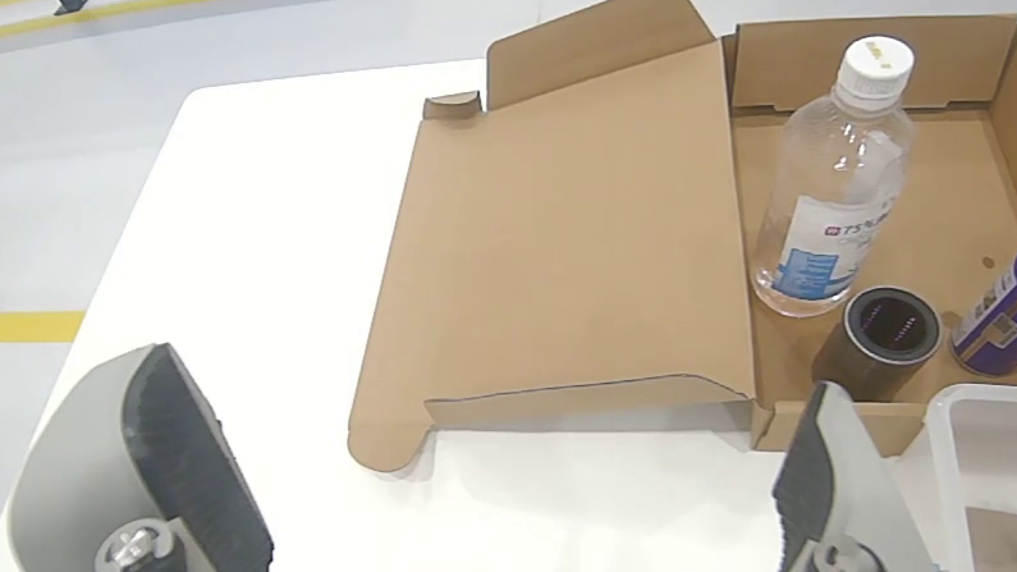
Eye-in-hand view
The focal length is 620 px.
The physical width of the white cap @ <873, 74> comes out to 1.2 inches.
